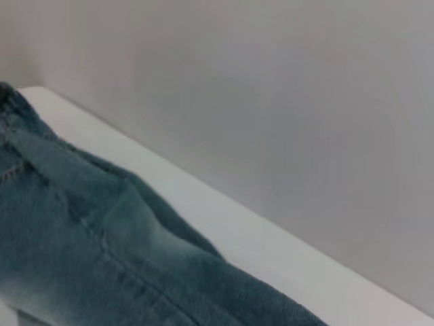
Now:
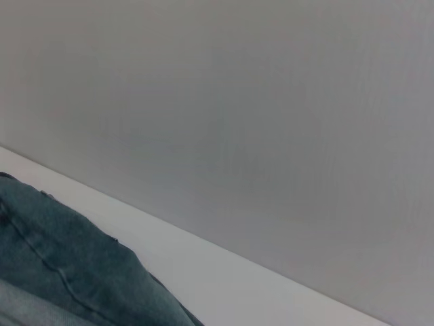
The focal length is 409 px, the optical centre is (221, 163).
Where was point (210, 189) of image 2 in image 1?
[279, 178]
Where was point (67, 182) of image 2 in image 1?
[155, 157]
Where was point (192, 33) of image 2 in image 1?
[272, 38]
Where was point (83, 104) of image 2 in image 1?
[172, 91]
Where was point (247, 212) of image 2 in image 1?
[312, 202]
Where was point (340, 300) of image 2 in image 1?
[393, 290]
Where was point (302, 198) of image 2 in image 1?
[364, 196]
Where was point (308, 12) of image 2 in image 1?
[383, 29]
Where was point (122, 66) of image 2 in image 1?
[207, 61]
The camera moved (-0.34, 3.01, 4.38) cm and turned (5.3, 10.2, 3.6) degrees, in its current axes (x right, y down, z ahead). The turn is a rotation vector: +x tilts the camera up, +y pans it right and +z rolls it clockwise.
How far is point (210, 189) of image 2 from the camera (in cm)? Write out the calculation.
Same point in image 1: (279, 178)
Lens distortion: small
Without the rotation = (279, 178) rotated by (-5.3, -10.2, -3.6) degrees = (208, 214)
Parallax in y = 214 - 189 = 25 px
Pixels from centre = 214 - 163 = 51 px
Depth = (focal length * move down - pixels from centre * move ahead) / parallax = (409 * 3.01 - 51 * 4.38) / 25 = (1231.09 - 223.38) / 25 = 1007.71 / 25 = 40.3 cm
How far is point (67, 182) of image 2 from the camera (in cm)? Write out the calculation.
Same point in image 1: (155, 157)
Lens distortion: small
Without the rotation = (155, 157) rotated by (-5.3, -10.2, -3.6) degrees = (78, 202)
Parallax in y = 202 - 182 = 20 px
Pixels from centre = 202 - 163 = 39 px
Depth = (focal length * move down - pixels from centre * move ahead) / parallax = (409 * 3.01 - 39 * 4.38) / 20 = (1231.09 - 170.82) / 20 = 1060.27 / 20 = 53.0 cm
